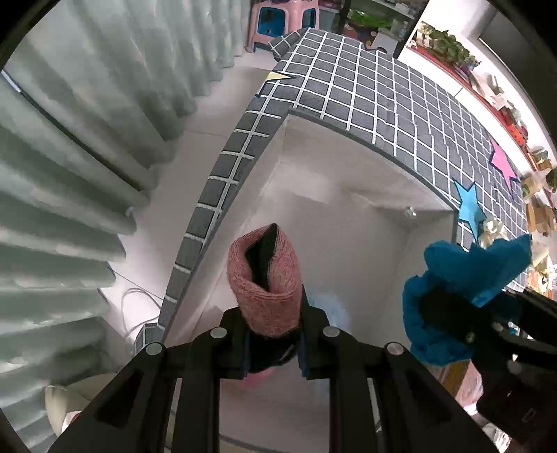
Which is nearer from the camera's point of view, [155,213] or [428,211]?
[428,211]

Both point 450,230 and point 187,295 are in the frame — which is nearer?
point 187,295

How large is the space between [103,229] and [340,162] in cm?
79.7

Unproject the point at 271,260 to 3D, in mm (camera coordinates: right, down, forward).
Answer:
(-1, 10, 92)

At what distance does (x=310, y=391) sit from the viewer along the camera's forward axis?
20.4 centimetres

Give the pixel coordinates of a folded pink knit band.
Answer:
(265, 282)

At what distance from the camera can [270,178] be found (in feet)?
0.81

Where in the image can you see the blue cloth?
[463,286]

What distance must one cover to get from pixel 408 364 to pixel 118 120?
780mm

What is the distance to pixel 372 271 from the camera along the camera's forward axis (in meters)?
0.24

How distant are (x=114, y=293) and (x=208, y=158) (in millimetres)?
719

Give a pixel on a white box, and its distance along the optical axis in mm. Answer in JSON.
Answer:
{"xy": [348, 206], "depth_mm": 248}

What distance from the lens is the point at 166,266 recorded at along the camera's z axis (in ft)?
2.47

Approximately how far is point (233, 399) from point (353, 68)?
560mm

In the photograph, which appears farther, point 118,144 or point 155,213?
point 155,213

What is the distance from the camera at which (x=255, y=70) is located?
0.94 metres

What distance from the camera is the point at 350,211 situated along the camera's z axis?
9.74 inches

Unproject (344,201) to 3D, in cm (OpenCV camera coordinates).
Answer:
(8.7, -4.4, 24.9)

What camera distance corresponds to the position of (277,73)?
28.5 centimetres

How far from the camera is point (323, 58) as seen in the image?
298 mm
